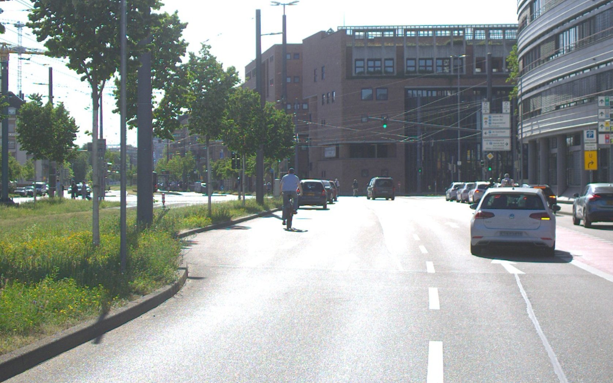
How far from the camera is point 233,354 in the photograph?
1039 cm

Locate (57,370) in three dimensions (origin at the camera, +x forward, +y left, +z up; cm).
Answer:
(942, 188, -134)

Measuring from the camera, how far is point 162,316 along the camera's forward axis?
43.5 ft

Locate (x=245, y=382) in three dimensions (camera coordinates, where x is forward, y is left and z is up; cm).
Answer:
(910, 44, -137)

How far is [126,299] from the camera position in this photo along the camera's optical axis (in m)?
13.0

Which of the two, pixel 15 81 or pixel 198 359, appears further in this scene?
pixel 15 81

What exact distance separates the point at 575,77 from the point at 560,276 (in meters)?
58.5

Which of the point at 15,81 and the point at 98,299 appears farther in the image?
the point at 15,81

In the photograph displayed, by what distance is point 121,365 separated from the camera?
9.64 meters

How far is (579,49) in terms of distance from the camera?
75.4m

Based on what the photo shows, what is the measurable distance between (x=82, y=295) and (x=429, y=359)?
371cm

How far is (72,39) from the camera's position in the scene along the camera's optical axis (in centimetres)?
2211

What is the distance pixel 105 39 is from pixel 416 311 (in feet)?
32.0

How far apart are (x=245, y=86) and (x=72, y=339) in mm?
36096

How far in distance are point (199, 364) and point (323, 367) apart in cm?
98

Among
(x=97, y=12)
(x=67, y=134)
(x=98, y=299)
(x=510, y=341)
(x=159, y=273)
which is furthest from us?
(x=67, y=134)

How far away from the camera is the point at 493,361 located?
10.6m

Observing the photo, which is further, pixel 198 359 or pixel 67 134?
pixel 67 134

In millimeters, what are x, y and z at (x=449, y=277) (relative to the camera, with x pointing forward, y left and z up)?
(19485, -2217, -1331)

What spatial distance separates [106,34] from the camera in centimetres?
2203

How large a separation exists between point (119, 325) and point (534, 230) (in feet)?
49.0

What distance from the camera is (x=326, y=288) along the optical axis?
16.6 metres

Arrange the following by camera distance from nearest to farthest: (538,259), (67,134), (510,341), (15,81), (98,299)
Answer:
(510,341)
(98,299)
(538,259)
(15,81)
(67,134)
